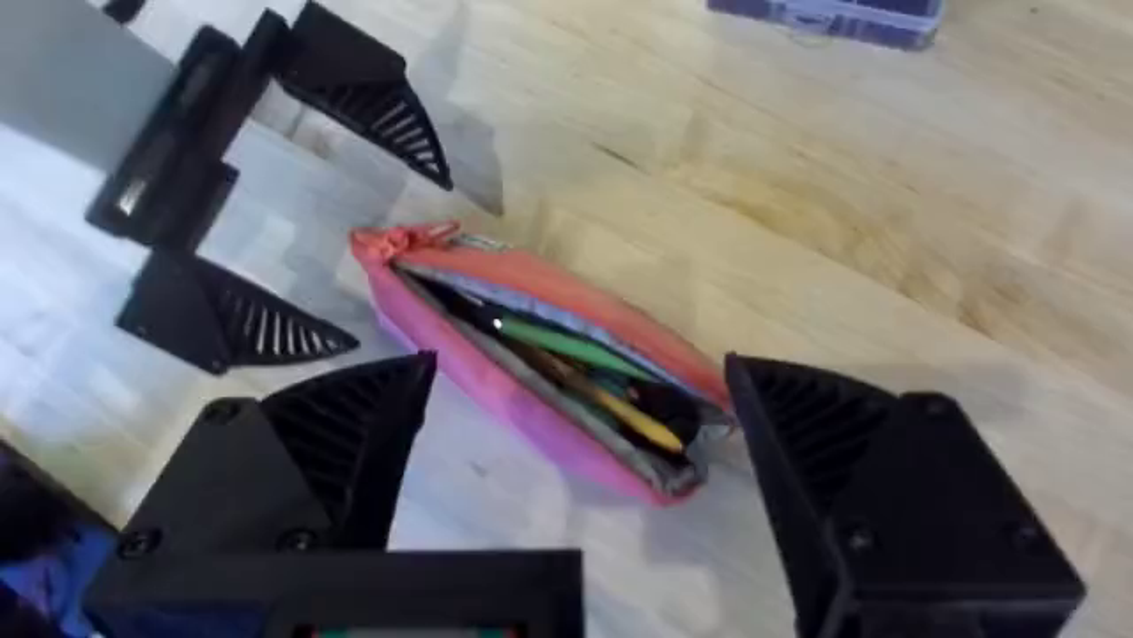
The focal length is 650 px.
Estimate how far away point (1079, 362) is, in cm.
34.7
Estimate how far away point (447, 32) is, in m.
0.43
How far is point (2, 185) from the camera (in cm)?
49.1
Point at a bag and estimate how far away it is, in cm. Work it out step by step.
Position in the image: (431, 264)
Endpoints: (353, 251), (695, 441)
Size in pixels = √((695 − 353)² + (441 − 251)²) = 391 px
Physical size ≈ 20.6 cm
Depth = focal length × physical size ÷ size in pixels = 650 × 20.6 ÷ 391 = 34.2 cm
